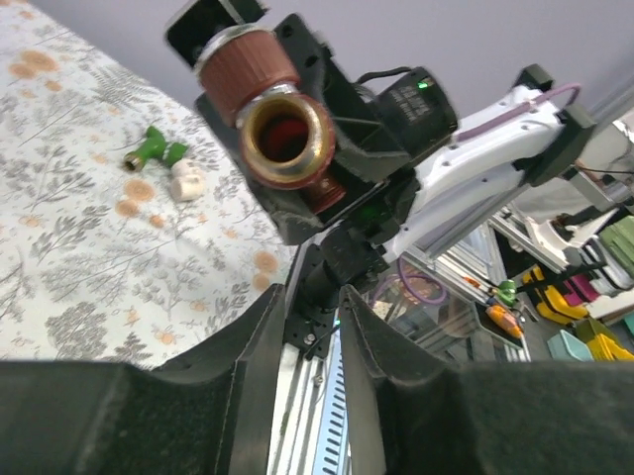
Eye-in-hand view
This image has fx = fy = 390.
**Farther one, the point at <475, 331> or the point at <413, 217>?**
The point at <475, 331>.

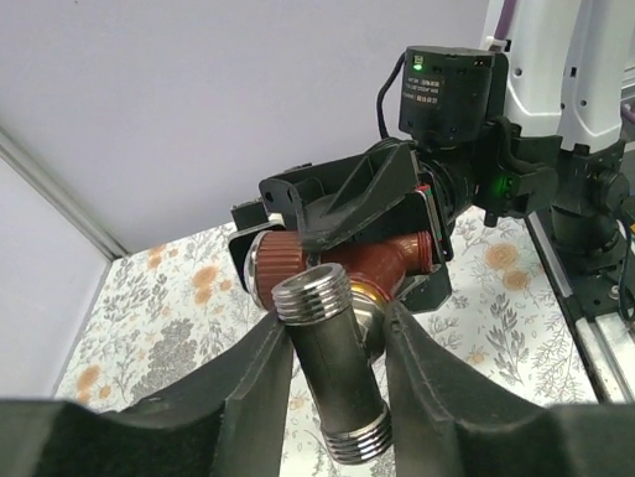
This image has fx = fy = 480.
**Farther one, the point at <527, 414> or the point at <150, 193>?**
The point at <150, 193>.

